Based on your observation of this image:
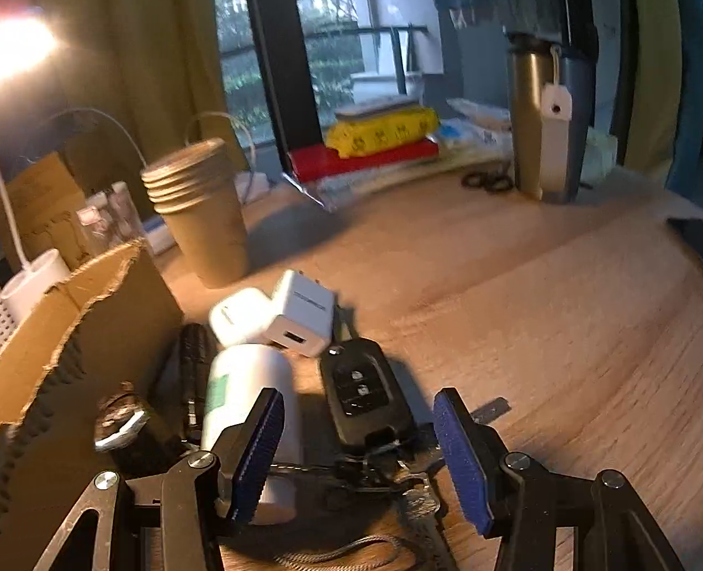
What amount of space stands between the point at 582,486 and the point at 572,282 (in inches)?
7.17

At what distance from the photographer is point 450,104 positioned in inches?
19.42

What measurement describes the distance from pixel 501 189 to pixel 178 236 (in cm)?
31.6

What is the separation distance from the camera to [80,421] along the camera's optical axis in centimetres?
11.2

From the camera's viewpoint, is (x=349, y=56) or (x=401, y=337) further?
(x=349, y=56)

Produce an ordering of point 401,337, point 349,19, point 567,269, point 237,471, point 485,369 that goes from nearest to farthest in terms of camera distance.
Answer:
point 237,471 < point 485,369 < point 401,337 < point 567,269 < point 349,19

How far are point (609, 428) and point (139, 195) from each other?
51.8cm

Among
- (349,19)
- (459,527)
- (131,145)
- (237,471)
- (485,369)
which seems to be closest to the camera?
(237,471)

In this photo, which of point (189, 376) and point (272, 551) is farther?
point (189, 376)

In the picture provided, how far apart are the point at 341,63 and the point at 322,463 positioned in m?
2.844

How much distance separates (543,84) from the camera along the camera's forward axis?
0.726 ft

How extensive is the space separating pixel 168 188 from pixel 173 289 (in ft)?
0.366

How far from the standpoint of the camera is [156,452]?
0.098 meters

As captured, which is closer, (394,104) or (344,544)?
(344,544)

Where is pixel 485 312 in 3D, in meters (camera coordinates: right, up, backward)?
(0.083, -0.016, -0.200)

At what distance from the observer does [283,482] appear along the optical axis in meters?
0.106

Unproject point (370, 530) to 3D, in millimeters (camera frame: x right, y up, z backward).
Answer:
(7, -98, -111)

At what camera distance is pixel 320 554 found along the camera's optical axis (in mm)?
105

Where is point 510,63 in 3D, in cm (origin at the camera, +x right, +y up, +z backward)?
(14.7, 21.2, -24.5)

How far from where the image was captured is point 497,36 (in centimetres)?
155.8

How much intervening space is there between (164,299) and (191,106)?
31.0cm

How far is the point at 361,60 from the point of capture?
2199 millimetres

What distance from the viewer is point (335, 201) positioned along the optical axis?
0.368 m
